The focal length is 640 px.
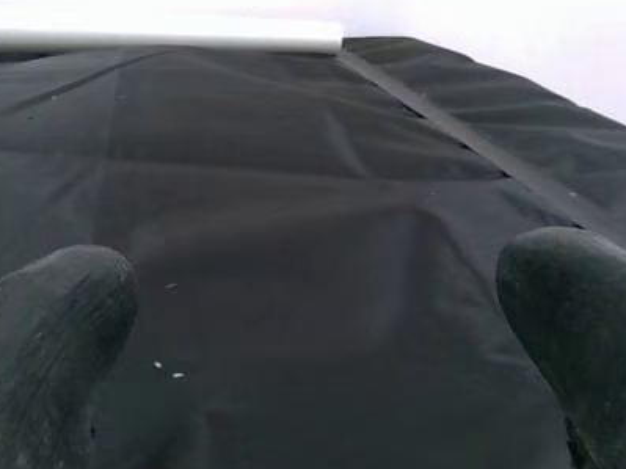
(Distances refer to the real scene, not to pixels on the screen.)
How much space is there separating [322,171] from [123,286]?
8.52 inches

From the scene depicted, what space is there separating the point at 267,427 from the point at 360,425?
0.080ft

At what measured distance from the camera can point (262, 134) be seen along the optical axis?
0.33 metres

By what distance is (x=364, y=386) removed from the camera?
18.4 cm

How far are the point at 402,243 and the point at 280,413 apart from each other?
0.363 ft

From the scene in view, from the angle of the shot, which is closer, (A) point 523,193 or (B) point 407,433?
(B) point 407,433

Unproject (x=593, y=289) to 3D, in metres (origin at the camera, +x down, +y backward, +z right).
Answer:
(0.007, -0.082, 0.035)

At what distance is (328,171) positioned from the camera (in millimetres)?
301

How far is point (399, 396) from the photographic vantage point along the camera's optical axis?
0.594 feet

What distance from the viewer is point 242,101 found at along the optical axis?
364 millimetres

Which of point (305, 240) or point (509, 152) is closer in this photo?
point (305, 240)

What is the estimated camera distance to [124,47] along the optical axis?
0.44m

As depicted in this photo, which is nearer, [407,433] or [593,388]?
[593,388]

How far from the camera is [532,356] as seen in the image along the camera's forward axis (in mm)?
97

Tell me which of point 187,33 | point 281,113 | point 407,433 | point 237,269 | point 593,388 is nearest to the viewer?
point 593,388

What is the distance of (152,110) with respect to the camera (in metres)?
0.34

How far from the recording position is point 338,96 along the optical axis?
0.39 meters

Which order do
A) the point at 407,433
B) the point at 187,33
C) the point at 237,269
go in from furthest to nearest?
the point at 187,33 → the point at 237,269 → the point at 407,433

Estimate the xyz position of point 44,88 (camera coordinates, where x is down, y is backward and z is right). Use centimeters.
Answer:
(-8.7, -36.4, -16.1)

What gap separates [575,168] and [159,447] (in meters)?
0.27

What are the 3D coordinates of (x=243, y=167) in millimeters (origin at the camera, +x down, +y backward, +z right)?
(-32, -296, -33)

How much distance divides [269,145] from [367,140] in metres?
0.05

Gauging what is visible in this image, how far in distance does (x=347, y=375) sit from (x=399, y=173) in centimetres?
14.4
